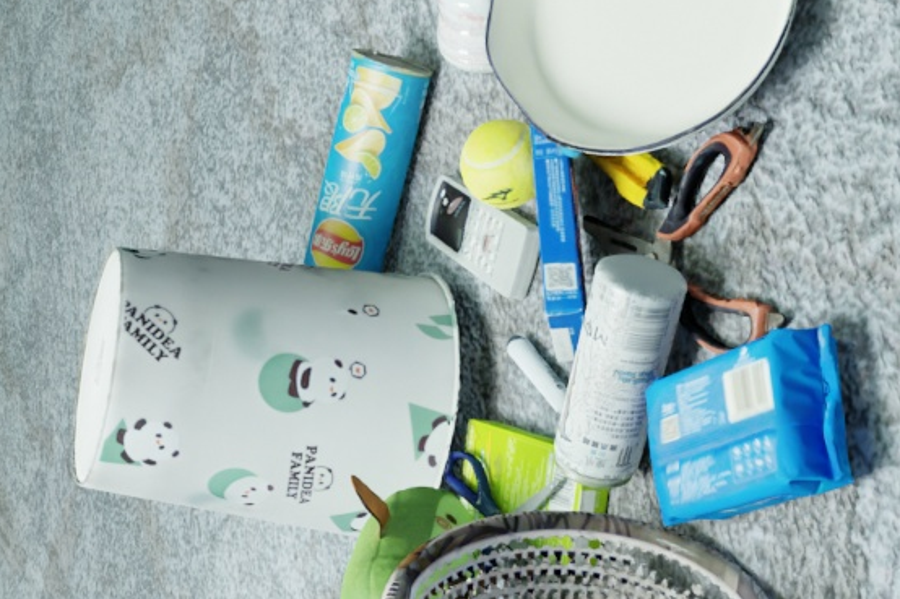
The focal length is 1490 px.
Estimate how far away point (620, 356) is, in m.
0.921
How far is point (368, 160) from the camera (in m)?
1.235
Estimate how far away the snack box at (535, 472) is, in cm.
107.2
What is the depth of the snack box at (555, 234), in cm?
100.1
